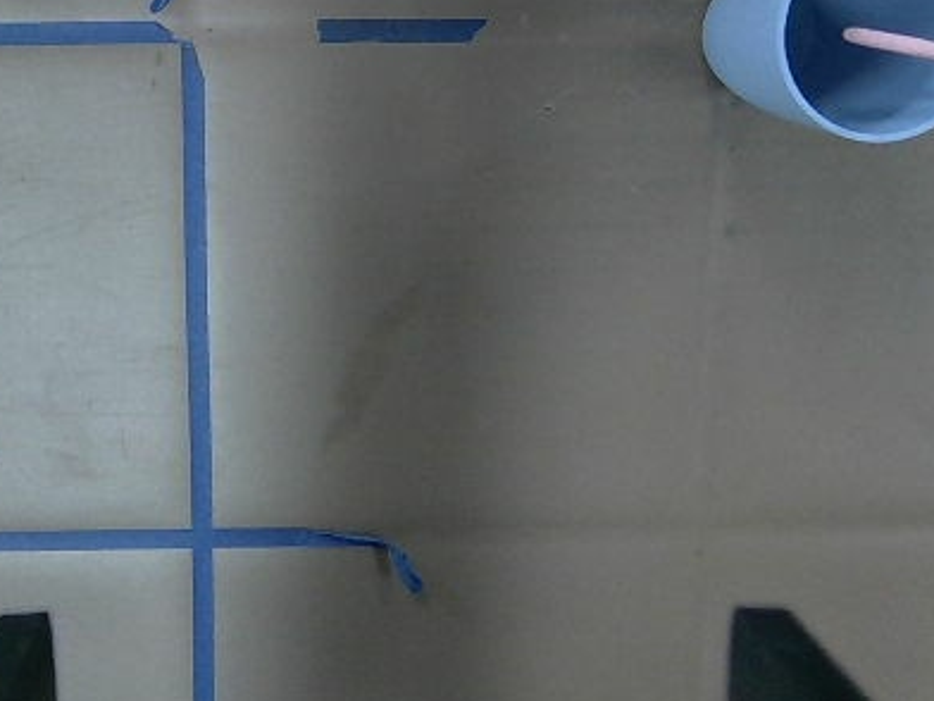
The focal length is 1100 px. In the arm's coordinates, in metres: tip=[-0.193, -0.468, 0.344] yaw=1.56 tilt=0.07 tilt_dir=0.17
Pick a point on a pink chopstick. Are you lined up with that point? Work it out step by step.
Pink chopstick: at (892, 41)
Going straight down, the gripper lands at: (331, 218)
Error right in the image ≈ 0.202 m
Error up in the image ≈ 0.079 m
Image right, in the arm's axes = (cos(yaw), sin(yaw)) = (cos(1.56), sin(1.56)) = (0.011, 1.000)
Image up, in the arm's axes = (-sin(yaw), cos(yaw)) = (-1.000, 0.011)
Move = error right * image right + error up * image up = 0.202 * (0.011, 1.000) + 0.079 * (-1.000, 0.011) = (-0.077, 0.203) m
Goal = tip + move = (-0.193, -0.468) + (-0.077, 0.203) = (-0.270, -0.265) m
Length of the move = sqrt((-0.077)^2 + 0.203^2) = 0.217 m
Lined up (within 0.02 m)? 0.217 >= 0.02, so no
